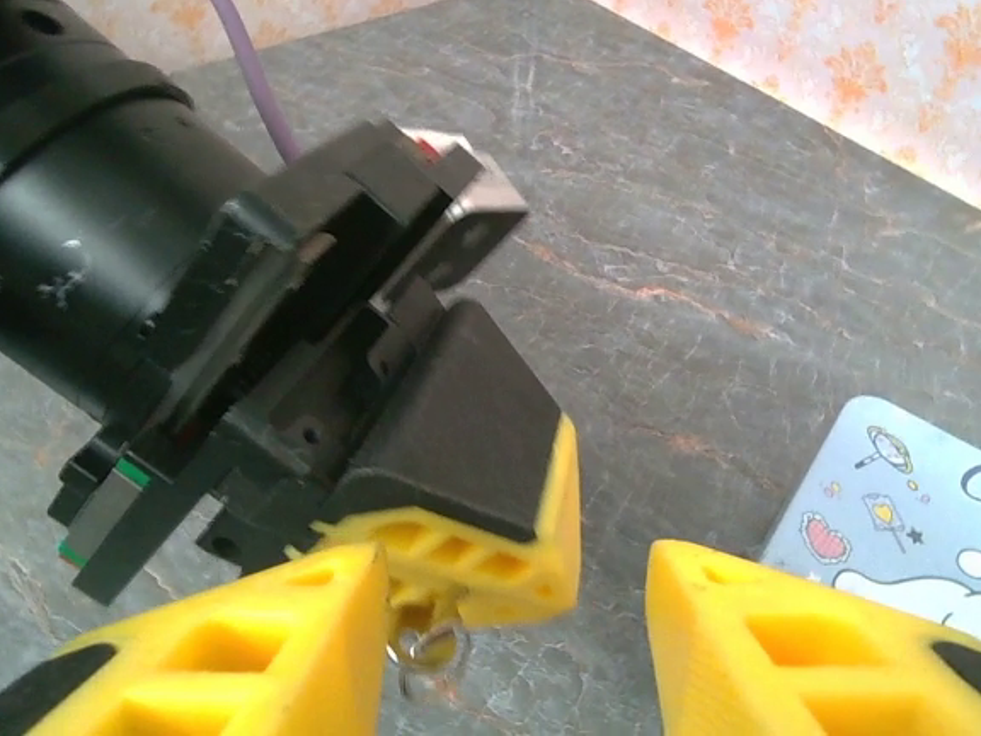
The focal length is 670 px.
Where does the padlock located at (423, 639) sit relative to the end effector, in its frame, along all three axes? Left by 1.9cm; down by 4.3cm; forward by 2.3cm.
